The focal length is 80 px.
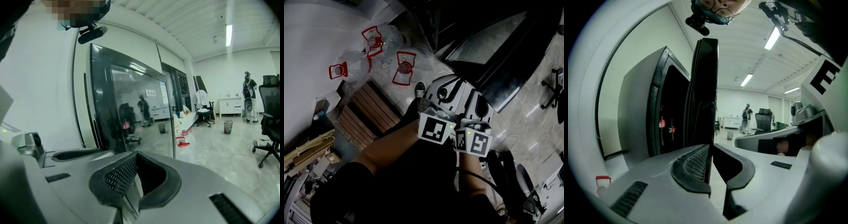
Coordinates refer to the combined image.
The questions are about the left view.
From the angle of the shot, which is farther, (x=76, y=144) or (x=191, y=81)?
(x=191, y=81)

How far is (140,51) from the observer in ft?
4.197

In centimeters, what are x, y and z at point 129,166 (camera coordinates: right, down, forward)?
(-1.3, 6.7, 8.0)

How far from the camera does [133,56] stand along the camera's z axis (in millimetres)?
1165

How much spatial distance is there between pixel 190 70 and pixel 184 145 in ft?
10.269

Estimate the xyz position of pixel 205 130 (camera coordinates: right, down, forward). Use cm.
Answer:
(182.4, 49.9, 169.9)

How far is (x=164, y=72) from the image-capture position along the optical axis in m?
2.105

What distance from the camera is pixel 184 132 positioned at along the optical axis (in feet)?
2.921

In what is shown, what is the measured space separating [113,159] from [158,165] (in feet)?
0.173

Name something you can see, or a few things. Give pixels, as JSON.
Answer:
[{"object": "office chair", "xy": [274, 124]}, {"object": "fridge door", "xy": [129, 109]}, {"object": "standing person", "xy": [248, 96]}]

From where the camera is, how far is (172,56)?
208.7 cm

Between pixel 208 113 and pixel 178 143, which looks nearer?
pixel 178 143

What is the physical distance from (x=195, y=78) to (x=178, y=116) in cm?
187.8

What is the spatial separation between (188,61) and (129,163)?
3826 millimetres

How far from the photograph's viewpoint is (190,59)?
2682mm

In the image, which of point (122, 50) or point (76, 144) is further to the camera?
point (122, 50)

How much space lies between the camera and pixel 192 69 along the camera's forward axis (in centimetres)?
259.9

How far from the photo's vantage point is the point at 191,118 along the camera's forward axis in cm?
203.2
